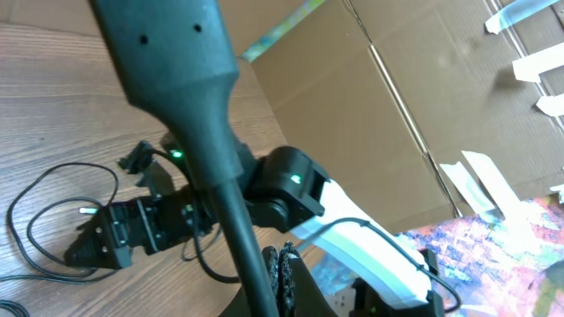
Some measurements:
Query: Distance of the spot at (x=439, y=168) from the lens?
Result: 87 cm
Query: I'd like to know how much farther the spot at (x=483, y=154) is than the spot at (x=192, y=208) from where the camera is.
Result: 47 cm
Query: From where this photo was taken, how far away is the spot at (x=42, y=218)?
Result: 47 cm
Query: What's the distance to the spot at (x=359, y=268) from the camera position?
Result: 33 cm
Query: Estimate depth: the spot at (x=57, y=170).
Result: 51 cm
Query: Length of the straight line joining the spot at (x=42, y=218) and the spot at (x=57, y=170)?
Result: 9 cm
